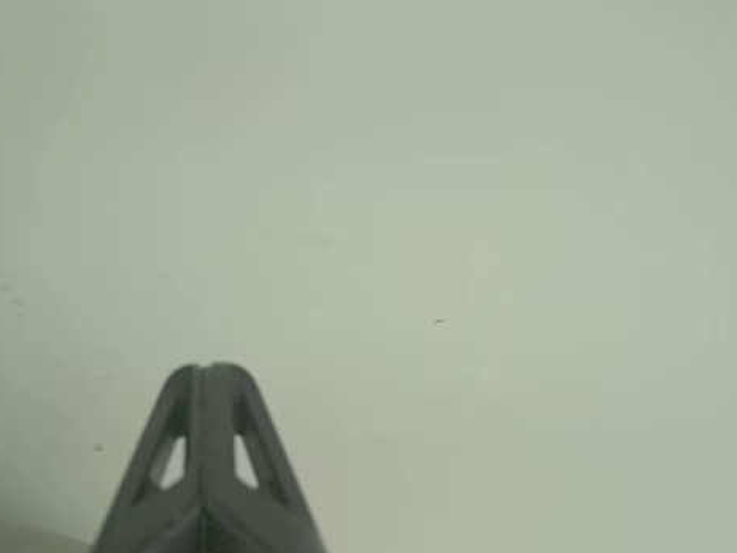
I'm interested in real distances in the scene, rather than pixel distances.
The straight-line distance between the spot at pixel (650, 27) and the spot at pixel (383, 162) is 205 mm.
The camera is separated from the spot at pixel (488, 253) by 686 mm.
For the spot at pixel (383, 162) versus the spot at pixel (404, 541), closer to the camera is the spot at pixel (383, 162).
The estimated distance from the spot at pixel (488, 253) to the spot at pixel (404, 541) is 340 mm.
